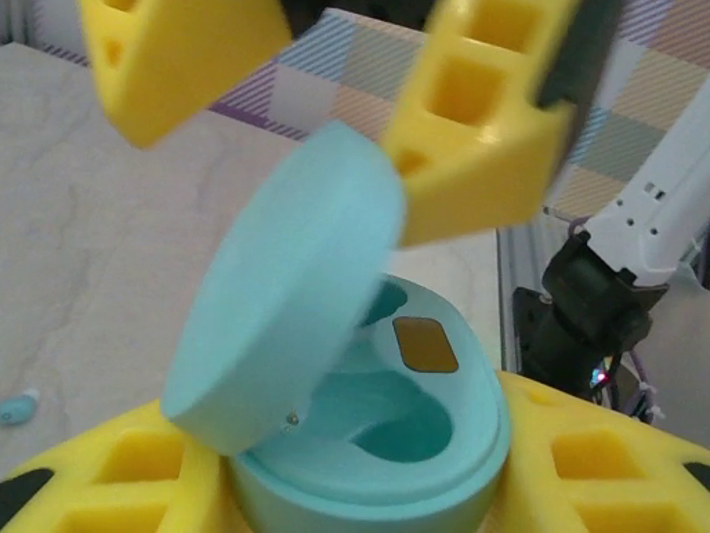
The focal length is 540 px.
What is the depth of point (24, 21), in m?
0.766
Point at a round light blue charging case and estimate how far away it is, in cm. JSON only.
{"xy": [346, 388], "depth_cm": 7.3}
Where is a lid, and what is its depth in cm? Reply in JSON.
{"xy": [290, 285], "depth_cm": 5.3}
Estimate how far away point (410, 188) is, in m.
0.084
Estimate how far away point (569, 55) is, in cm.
7.9
